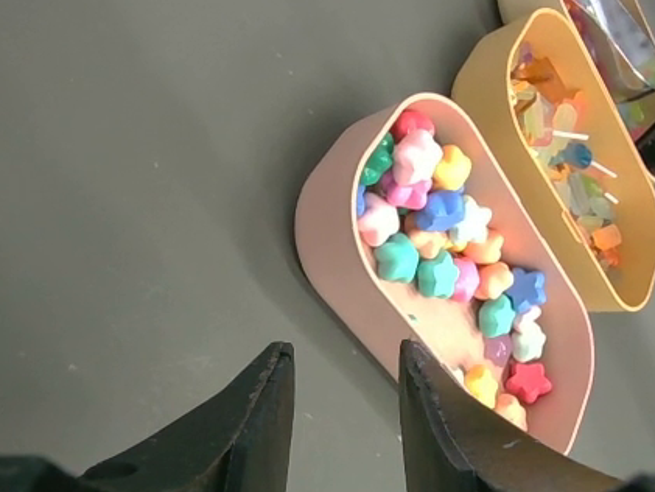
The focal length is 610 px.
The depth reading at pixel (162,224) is 22 centimetres.
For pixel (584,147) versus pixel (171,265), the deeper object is pixel (584,147).
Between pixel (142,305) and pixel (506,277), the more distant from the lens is pixel (506,277).
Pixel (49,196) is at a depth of 20 centimetres.
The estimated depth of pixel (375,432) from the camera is 27 centimetres.
